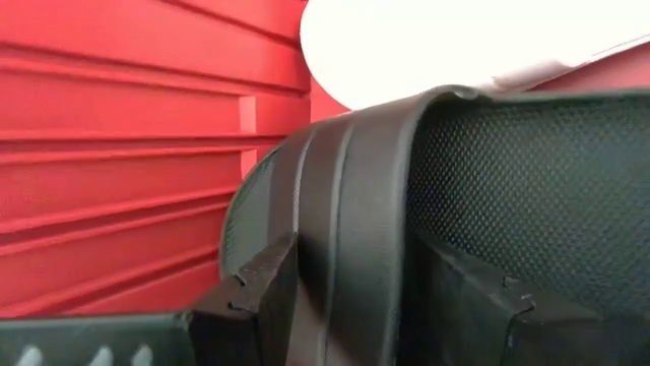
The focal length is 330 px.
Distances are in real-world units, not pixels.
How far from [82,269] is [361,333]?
0.136 metres

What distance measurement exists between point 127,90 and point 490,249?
16.8 cm

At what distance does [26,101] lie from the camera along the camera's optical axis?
0.421 ft

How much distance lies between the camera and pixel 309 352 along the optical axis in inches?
3.80

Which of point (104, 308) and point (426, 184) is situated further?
point (104, 308)

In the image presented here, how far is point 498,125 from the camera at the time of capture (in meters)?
0.095

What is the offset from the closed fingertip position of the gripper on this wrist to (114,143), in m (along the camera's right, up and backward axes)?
(-0.112, 0.039, -0.046)

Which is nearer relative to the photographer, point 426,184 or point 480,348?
point 480,348

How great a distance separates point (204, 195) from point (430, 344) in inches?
5.88

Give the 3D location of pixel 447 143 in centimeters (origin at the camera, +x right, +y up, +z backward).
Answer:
(3.6, 1.3, -10.0)

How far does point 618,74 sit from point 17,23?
0.789 ft

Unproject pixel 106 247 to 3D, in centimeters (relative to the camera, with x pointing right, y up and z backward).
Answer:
(-10.6, -2.9, -15.5)

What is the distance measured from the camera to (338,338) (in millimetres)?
89

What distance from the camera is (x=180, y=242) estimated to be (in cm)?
18.4

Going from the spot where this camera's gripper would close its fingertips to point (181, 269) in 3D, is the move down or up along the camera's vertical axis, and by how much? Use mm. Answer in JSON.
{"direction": "down", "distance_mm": 28}

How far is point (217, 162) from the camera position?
0.654 ft

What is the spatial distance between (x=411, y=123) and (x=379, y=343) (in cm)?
5.5

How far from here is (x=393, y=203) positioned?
3.14 inches

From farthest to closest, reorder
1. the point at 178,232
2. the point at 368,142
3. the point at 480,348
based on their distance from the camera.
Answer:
the point at 178,232, the point at 368,142, the point at 480,348

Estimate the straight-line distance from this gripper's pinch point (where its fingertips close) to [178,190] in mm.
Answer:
118

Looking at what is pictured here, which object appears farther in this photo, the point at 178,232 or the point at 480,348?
the point at 178,232

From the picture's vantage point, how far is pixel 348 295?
8.6cm

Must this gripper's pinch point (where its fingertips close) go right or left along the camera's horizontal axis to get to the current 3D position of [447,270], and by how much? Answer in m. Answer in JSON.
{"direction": "right", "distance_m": 0.020}

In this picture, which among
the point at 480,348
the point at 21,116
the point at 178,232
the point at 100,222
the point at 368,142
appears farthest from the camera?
the point at 178,232

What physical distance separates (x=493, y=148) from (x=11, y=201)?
0.177 metres

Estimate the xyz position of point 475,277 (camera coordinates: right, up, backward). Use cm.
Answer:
(3.3, -2.0, -7.2)

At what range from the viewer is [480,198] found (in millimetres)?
95
